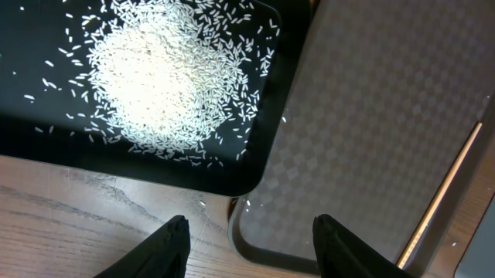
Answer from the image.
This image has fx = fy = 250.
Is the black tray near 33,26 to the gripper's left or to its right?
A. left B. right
A
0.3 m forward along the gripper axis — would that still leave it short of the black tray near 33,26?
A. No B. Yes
A
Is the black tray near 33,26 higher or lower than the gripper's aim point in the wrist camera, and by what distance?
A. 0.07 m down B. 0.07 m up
B
